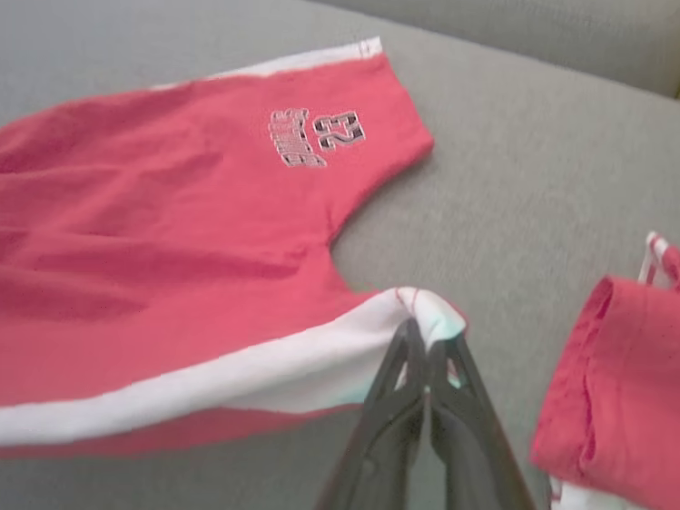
**So how far away from us is the spot at pixel (220, 333) in this picture? Round it.**
24 centimeters.

**What's the depth to the spot at pixel (624, 179)? Round it.**
29 centimeters.

**How far is the spot at pixel (637, 163) from me, looking through this camera? Round it.**
30 centimeters.

**hey which is further back, the spot at pixel (151, 203) or the spot at pixel (256, 288)**
The spot at pixel (151, 203).

**Please tell me the depth of the spot at pixel (589, 351) as seen from the camera. Round it.**
21 centimeters.

**Does the gap between the lens and the spot at pixel (649, 177) exceed 20 centimeters?**
Yes.

**Can you measure the spot at pixel (649, 177) to the spot at pixel (151, 203)? Round it.**
33 centimeters.

